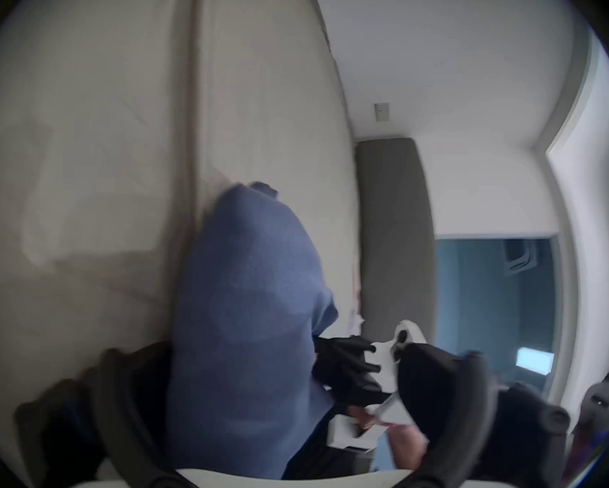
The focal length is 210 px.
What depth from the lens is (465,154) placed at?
48.76 inches

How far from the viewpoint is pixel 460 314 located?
9.055ft

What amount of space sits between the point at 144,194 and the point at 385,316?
1.20 metres

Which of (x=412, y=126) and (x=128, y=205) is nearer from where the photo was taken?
(x=128, y=205)

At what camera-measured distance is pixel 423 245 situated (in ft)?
3.66

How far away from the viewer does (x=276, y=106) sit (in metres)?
0.23

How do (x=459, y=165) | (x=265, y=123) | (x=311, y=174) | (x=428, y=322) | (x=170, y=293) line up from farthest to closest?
(x=459, y=165)
(x=428, y=322)
(x=311, y=174)
(x=265, y=123)
(x=170, y=293)

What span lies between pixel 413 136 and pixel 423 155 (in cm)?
20.5

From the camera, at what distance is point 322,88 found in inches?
21.07

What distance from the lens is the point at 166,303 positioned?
86mm

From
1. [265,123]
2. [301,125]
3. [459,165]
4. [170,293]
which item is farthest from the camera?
[459,165]

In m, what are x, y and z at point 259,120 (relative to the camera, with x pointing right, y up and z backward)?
(-0.045, 0.127, -0.184)

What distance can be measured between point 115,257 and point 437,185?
1.66 metres

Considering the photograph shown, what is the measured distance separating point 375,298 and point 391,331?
21.2cm

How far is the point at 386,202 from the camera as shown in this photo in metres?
1.28

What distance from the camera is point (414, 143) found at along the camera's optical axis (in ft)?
4.44

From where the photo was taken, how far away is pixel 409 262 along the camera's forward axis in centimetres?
111.4

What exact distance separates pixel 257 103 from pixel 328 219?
1.127 feet

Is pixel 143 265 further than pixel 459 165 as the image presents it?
No

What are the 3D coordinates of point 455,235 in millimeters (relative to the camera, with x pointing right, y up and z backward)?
(1029, 62, -1166)

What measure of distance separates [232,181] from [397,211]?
1.28 metres

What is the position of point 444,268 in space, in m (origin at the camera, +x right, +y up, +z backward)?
(2.389, -0.403, -2.974)

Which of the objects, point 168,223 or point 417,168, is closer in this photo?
point 168,223
